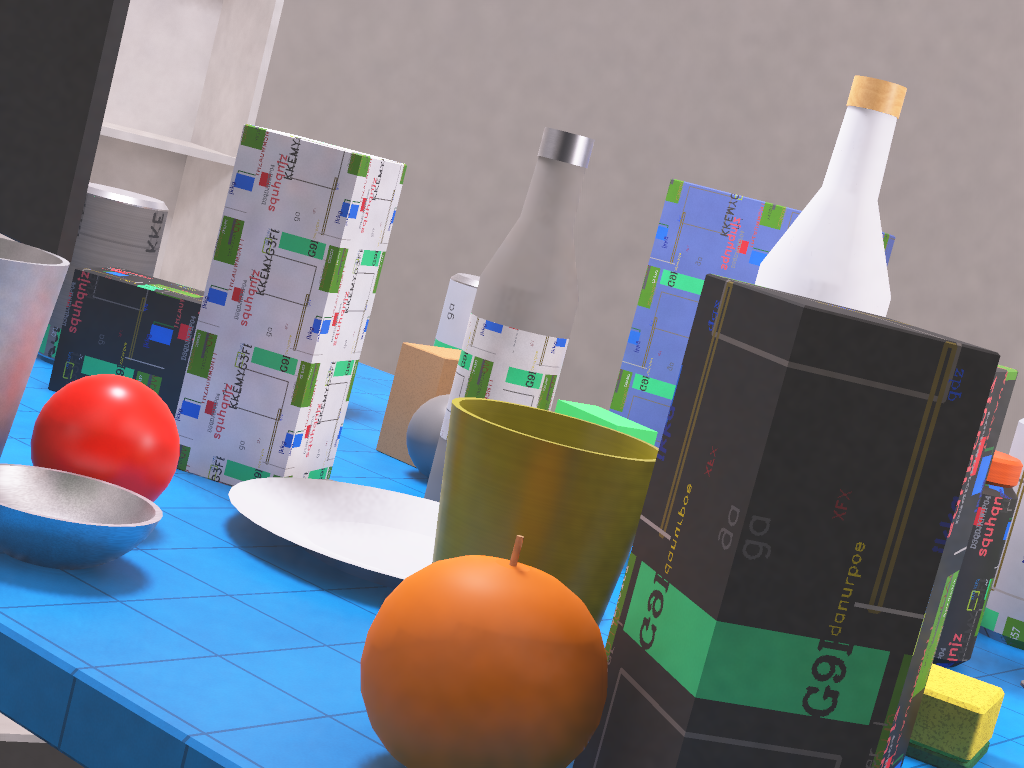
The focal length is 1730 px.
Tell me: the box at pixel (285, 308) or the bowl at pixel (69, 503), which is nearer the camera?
The bowl.
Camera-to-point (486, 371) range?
39.4in.
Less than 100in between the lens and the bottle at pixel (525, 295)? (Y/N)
Y.
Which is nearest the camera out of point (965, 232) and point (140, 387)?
Point (140, 387).
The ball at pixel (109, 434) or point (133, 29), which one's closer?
The ball at pixel (109, 434).
